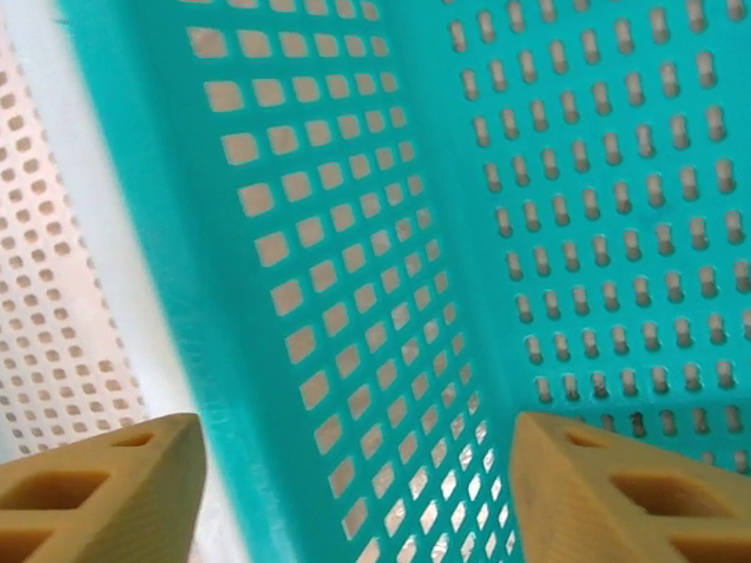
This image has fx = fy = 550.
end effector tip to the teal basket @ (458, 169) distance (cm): 10.7
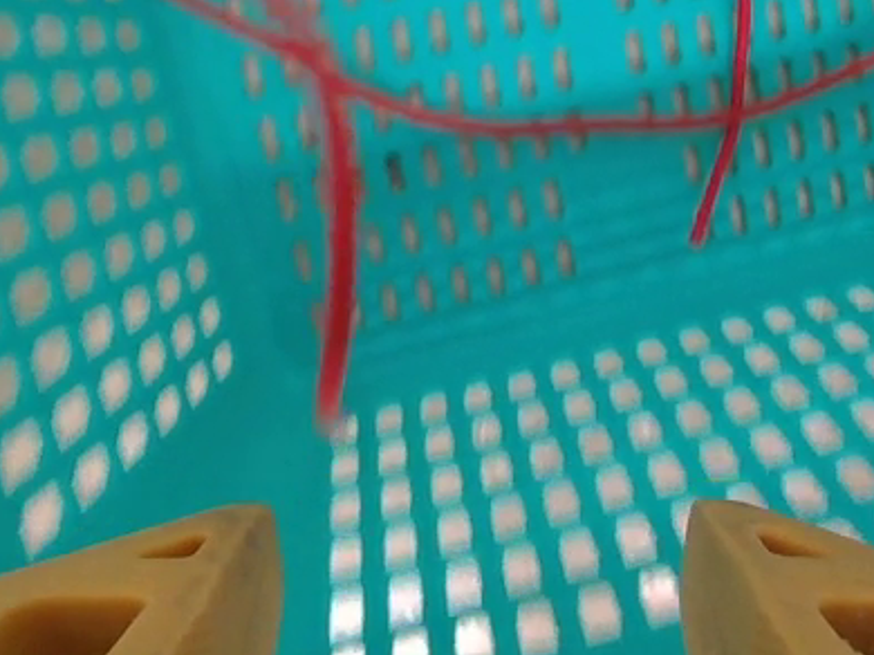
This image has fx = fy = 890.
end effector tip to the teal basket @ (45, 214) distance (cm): 9.8
